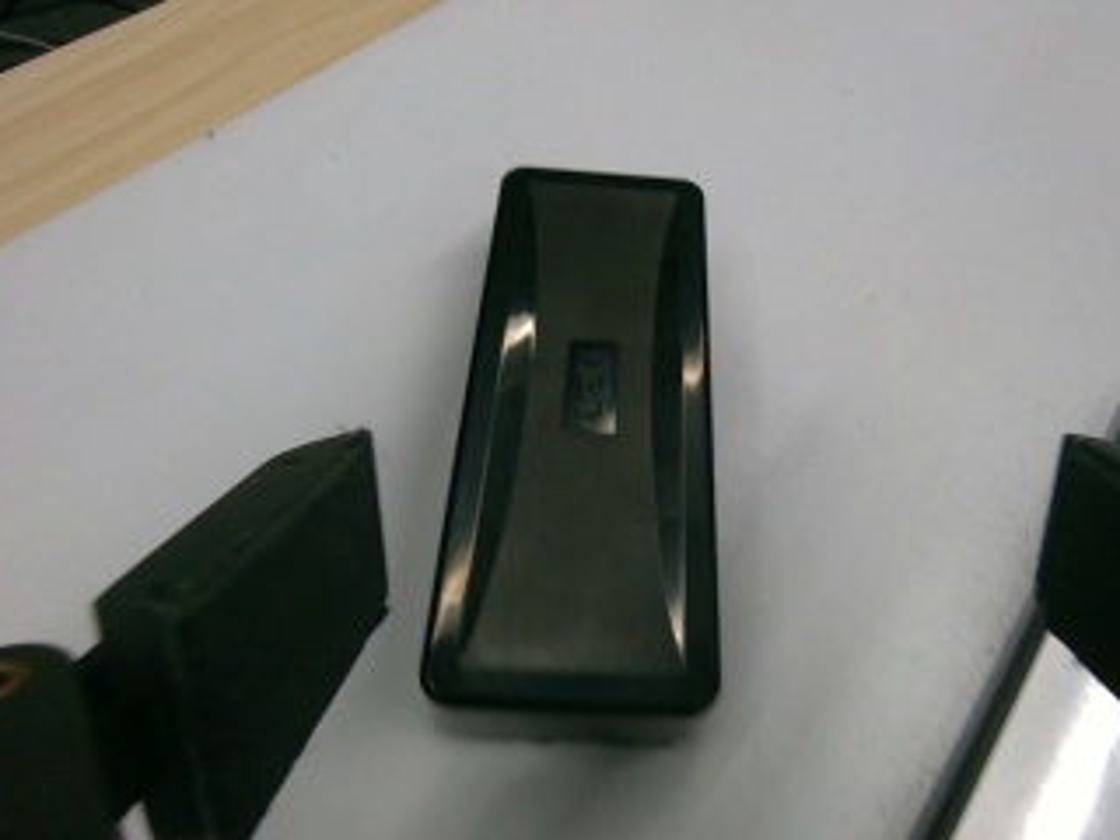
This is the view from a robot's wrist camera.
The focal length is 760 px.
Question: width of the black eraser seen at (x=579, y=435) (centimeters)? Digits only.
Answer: 4.8

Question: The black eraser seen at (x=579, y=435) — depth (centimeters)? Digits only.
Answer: 14.6

